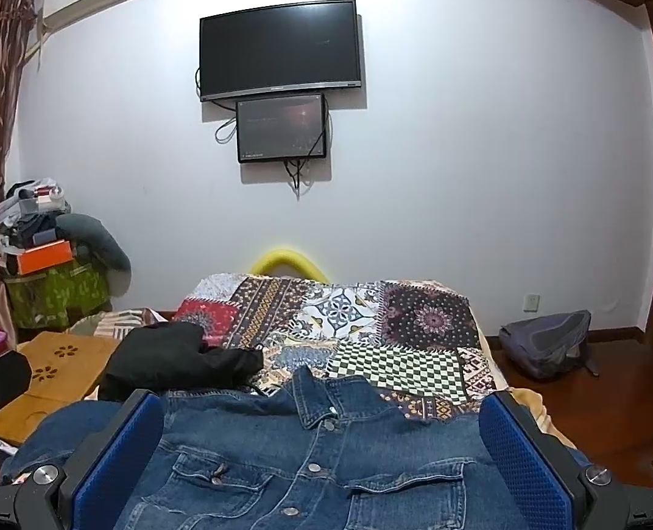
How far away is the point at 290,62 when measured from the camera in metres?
1.476

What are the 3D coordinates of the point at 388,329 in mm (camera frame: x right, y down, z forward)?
(148, 151, 872)

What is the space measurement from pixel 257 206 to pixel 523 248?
129.9 cm

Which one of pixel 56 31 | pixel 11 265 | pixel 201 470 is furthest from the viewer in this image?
pixel 56 31

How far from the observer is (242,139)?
1563 mm

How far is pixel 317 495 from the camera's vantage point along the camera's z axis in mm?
367

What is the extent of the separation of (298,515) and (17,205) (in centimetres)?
206.9

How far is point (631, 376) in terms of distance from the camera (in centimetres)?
136.2

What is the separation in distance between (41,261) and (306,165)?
1295 millimetres

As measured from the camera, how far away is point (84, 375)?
0.792 metres

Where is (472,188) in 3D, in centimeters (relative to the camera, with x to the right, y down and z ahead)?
(67.3, -35.7, 161.8)

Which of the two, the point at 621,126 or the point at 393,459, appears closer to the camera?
the point at 393,459

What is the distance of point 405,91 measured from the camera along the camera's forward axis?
1530mm

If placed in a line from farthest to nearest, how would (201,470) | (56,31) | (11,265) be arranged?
(56,31) → (11,265) → (201,470)

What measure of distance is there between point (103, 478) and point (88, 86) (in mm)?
2252

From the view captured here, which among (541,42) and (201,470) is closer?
(201,470)

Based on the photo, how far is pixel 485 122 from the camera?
1534mm

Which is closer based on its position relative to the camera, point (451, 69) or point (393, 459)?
point (393, 459)

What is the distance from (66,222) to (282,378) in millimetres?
1483

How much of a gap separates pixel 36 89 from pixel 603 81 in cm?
323.3

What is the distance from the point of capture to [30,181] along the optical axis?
1.702 metres

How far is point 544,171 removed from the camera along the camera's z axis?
61.49 inches

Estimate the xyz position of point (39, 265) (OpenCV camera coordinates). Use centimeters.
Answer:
(-128.4, -2.5, 132.7)
